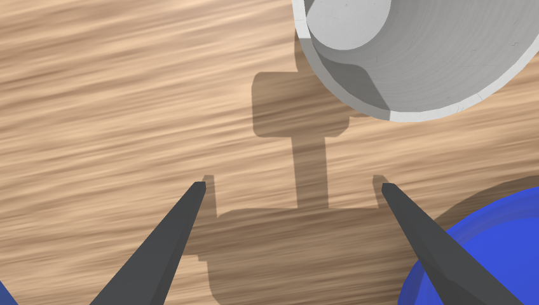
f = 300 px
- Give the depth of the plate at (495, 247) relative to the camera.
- ~21.2 cm.
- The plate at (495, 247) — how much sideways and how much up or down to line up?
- 14.7 cm right and 6.4 cm down.
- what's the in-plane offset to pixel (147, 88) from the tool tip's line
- 8.2 cm left and 4.9 cm up.
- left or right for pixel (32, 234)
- Left.
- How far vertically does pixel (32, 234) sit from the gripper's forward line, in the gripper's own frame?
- 5.0 cm down.
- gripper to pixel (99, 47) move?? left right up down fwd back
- 10.3 cm left, 7.1 cm up and 2.1 cm forward.
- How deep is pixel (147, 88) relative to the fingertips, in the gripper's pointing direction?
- ~2.2 cm.
